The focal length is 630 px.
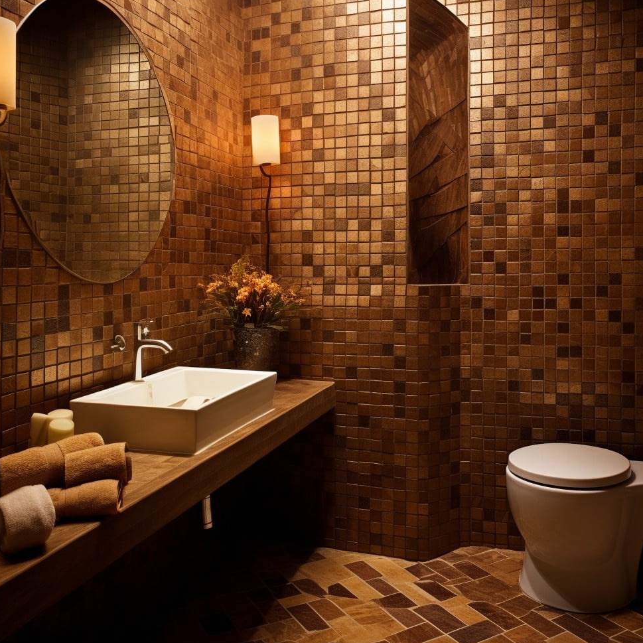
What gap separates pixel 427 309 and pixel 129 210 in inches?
50.3

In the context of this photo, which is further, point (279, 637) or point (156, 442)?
point (279, 637)

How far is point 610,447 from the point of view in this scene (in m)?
2.69

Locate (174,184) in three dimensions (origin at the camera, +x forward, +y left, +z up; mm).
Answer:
(2371, 551, 513)

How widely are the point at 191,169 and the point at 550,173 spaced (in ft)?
4.92

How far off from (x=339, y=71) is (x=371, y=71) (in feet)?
0.49

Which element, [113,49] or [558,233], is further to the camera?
[558,233]

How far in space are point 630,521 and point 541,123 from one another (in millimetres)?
1627

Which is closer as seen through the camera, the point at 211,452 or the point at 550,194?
the point at 211,452

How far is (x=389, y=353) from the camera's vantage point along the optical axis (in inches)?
107

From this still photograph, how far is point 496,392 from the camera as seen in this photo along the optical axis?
9.17ft

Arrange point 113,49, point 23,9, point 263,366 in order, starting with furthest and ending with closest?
point 263,366
point 113,49
point 23,9

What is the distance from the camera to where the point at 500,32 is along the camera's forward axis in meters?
2.71

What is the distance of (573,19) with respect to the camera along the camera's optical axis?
2.65 m

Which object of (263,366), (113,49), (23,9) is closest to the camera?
(23,9)

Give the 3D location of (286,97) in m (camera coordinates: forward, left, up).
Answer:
(2.86, 0.16, 1.01)

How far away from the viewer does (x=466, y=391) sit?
282 cm

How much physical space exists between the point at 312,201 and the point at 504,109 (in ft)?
3.00

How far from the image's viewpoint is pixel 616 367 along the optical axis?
8.74ft

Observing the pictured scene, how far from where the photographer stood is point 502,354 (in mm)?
2780

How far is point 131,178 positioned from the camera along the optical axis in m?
2.12

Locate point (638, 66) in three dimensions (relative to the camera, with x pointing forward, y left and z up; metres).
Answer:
(2.60, -1.30, 1.04)

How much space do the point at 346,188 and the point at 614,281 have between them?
120cm
